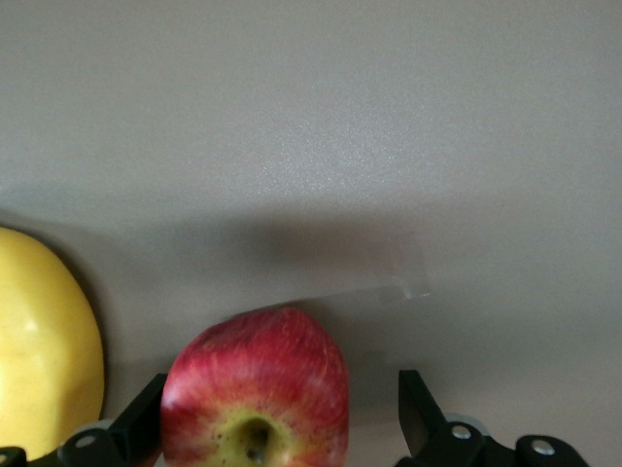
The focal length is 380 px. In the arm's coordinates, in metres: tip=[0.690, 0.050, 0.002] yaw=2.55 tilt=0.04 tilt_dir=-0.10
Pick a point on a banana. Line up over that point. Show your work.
Banana: at (44, 341)
Going straight down, the gripper lands at: (290, 380)
Gap right in the picture ≈ -0.098 m
Gap up in the picture ≈ 0.024 m
Picture right, in the arm's axes = (cos(yaw), sin(yaw)) = (cos(2.55), sin(2.55)) = (-0.830, 0.558)
Picture up, in the arm's axes = (-sin(yaw), cos(yaw)) = (-0.558, -0.830)
Move = gap right × picture right + gap up × picture up = -0.098 × (-0.830, 0.558) + 0.024 × (-0.558, -0.830) = (0.068, -0.075) m
Target = tip + move = (0.690, 0.050) + (0.068, -0.075) = (0.758, -0.025) m
Length of the move = √(0.068² + (-0.075)²) = 0.101 m
Lined up before moving (within 0.02 m)? 0.101 ≥ 0.02, so no
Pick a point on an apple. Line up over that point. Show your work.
Apple: at (255, 389)
Going straight down, the gripper lands at: (290, 380)
Gap right in the picture ≈ -0.008 m
Gap up in the picture ≈ 0.019 m (as if seen from straight overhead; perspective puts the point's pixel below the landing spot)
Picture right, in the arm's axes = (cos(yaw), sin(yaw)) = (cos(2.55), sin(2.55)) = (-0.830, 0.558)
Picture up, in the arm's axes = (-sin(yaw), cos(yaw)) = (-0.558, -0.830)
Move = gap right × picture right + gap up × picture up = -0.008 × (-0.830, 0.558) + 0.019 × (-0.558, -0.830) = (-0.004, -0.020) m
Target = tip + move = (0.690, 0.050) + (-0.004, -0.020) = (0.686, 0.030) m
Length of the move = √((-0.004)² + (-0.020)²) = 0.02040 m
Lined up before moving (within 0.02 m)? 0.02040 ≥ 0.02, so no
